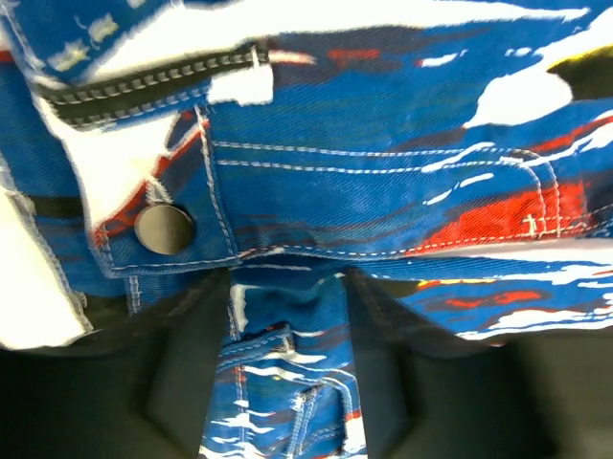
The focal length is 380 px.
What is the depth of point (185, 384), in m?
0.090
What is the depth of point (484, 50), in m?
0.122
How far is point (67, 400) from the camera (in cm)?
5.1
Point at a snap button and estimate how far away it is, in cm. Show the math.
Location: (163, 229)
Edges: (140, 213), (188, 245)
Apparent size = √((188 - 140)² + (245 - 213)²) = 58 px
Real size ≈ 1.9 cm
Depth = focal length × real size / apparent size = 380 × 1.9 / 58 = 12.4 cm
